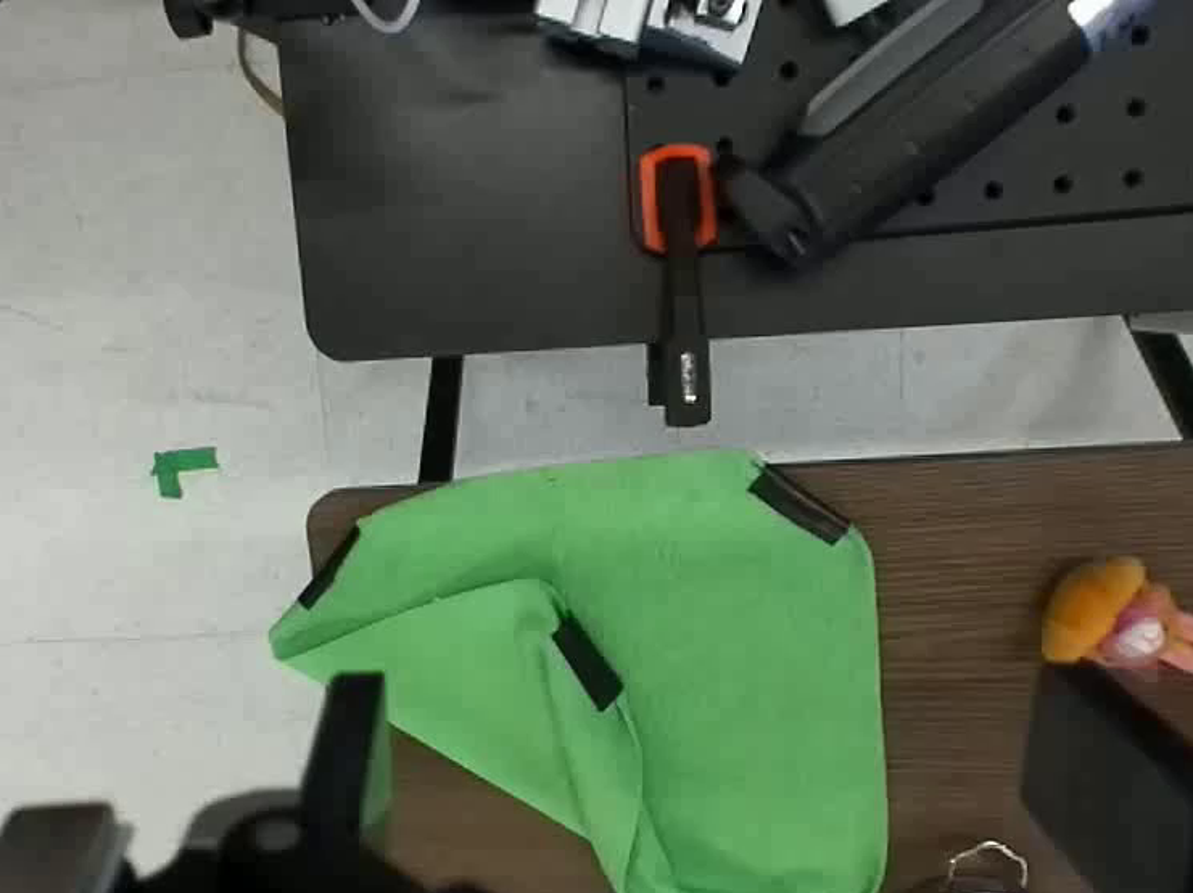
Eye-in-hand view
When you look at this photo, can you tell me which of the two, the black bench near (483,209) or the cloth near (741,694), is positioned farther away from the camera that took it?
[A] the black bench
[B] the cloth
B
